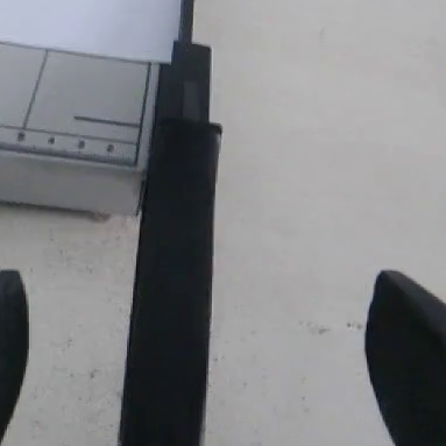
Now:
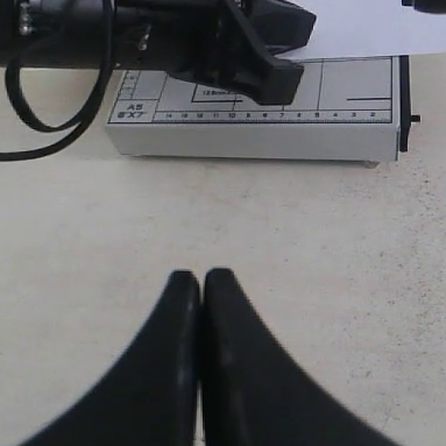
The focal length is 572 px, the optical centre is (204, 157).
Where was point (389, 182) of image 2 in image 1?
[122, 247]
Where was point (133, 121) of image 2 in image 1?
out of view
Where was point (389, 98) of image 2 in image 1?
[138, 125]
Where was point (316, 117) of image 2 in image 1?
[18, 140]
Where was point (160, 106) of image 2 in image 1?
out of view
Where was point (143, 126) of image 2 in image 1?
out of view
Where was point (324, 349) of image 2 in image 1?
out of view
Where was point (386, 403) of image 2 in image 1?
out of view
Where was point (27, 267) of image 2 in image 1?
out of view
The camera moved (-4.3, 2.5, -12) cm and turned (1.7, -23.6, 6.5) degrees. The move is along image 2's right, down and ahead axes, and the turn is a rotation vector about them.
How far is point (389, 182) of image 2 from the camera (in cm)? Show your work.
In image 1: (122, 247)
Lens distortion: small
Without the rotation = (122, 247) rotated by (-1.7, 23.6, -6.5) degrees = (374, 263)
Parallax in y = 263 - 182 = 81 px
Pixels from centre = 263 - 157 = 106 px
Depth = (focal length * move down - pixels from centre * move ahead) / parallax = (572 * 2.5 - 106 * (-12)) / 81 = (1430 - (-1272)) / 81 = 2702 / 81 = 33.4 cm
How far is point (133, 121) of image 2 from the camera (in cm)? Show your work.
In image 1: out of view, so can't triangulate
Estimated depth ≈ 36.1 cm
